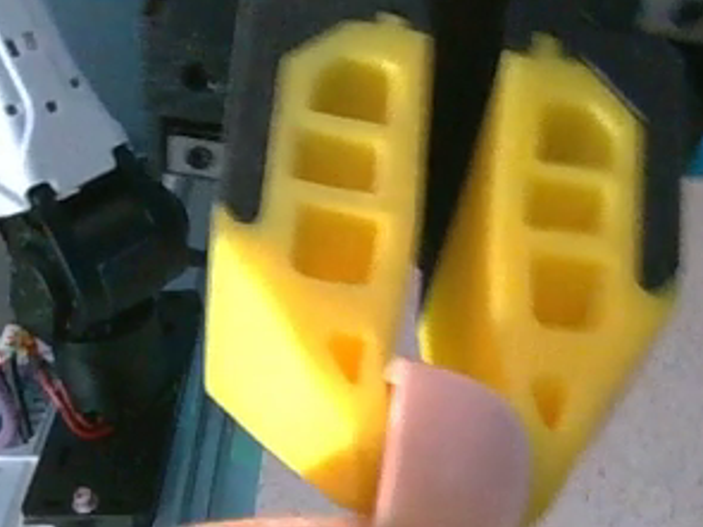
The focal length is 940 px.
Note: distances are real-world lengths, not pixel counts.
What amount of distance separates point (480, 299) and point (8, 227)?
1.228 ft

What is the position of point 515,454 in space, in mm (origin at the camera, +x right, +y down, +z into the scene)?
(18, 21, 99)

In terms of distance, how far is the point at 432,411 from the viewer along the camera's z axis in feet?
0.325

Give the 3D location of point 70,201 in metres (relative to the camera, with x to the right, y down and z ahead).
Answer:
(-0.133, -0.028, 0.443)

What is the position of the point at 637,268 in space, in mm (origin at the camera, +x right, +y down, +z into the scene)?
(37, 1, 122)

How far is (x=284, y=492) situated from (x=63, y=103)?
0.221m

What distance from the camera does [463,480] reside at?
9.7 cm

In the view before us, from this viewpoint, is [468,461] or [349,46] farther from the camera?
[349,46]

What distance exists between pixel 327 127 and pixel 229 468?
400 millimetres

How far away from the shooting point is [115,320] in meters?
0.479

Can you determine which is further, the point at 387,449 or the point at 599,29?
the point at 599,29

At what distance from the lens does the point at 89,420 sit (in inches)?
19.85

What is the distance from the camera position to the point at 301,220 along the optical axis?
120 millimetres

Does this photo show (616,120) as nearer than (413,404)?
No

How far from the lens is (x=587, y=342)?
116mm

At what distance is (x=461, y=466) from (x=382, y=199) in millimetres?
39

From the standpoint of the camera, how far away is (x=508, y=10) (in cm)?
14.0

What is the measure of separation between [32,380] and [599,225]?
18.05 inches

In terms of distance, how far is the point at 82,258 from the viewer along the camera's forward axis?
439mm

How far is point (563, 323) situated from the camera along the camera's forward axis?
0.125m

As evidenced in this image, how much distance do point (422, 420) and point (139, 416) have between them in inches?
17.54
